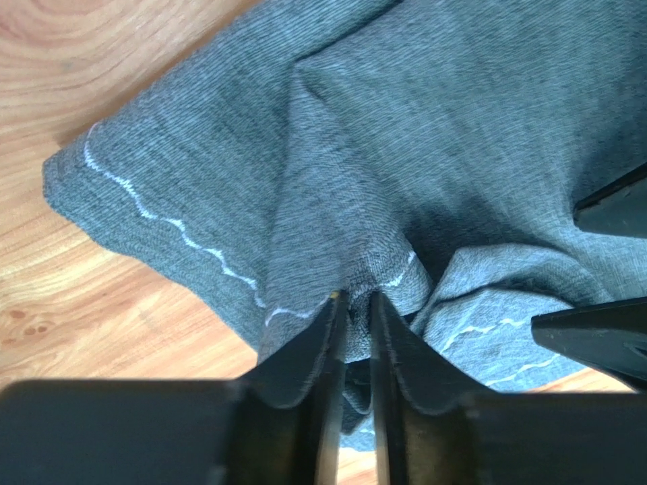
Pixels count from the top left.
<question>Within 20 mm, is the end effector aimed at the napkin at (491, 131)? (yes/no)</question>
<answer>No</answer>
<question>how much further forward from fingertips to the napkin at (491, 131)</question>
<answer>50 mm</answer>
